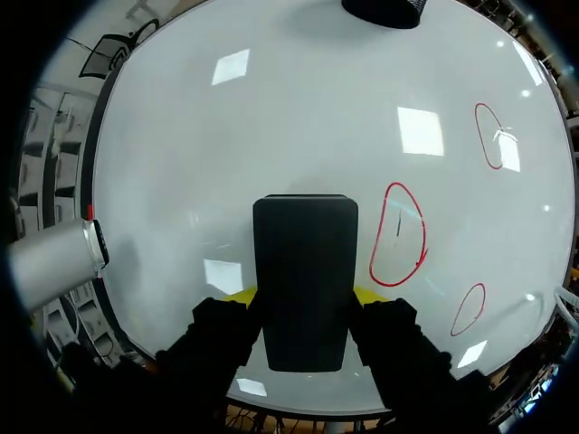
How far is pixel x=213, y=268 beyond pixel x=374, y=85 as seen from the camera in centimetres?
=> I'd say 3.1 cm.
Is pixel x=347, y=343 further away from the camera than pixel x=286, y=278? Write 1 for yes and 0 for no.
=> 1
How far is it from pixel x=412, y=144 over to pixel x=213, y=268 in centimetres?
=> About 16.9 cm apart.
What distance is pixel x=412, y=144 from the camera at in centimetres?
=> Maybe 10.3 cm.
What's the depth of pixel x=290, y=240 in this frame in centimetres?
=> The depth is 8.4 cm.
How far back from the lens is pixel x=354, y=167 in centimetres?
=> About 11.1 cm from the camera.
